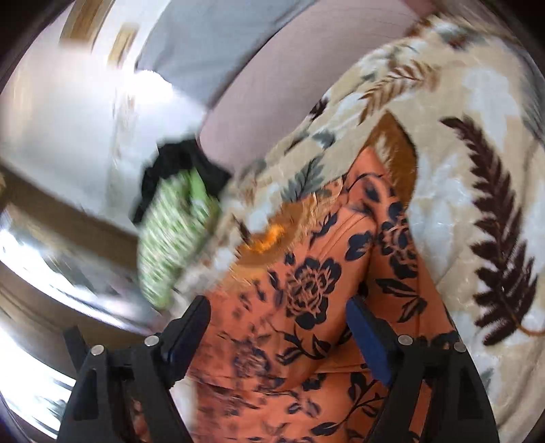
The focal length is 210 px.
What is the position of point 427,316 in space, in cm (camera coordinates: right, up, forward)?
(10.2, -5.2, 10.6)

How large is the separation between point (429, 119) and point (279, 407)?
35.8 centimetres

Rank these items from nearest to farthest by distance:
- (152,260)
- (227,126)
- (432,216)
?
(432,216) → (227,126) → (152,260)

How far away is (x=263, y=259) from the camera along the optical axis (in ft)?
1.022

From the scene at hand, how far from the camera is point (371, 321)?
0.087 meters

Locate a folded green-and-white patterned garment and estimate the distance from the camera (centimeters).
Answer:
(170, 238), 52.7 centimeters

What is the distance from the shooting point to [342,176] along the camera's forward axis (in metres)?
0.249

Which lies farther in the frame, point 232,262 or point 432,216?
point 232,262

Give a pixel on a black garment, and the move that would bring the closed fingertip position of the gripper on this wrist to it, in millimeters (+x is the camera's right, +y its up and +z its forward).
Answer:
(177,159), offset (-298, 277, 421)

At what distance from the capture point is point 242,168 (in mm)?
496

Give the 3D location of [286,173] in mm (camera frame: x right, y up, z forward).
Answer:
(19, 117, 361)

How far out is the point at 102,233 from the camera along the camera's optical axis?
3.280ft

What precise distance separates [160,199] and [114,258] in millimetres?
825

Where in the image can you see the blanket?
(459, 136)

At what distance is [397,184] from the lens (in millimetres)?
185

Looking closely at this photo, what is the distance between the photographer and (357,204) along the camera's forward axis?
174 mm

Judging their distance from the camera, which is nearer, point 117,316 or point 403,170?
point 403,170

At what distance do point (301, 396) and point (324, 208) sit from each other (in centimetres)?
21.3

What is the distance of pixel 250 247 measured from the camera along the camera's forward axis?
35.4cm

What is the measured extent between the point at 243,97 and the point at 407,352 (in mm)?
511
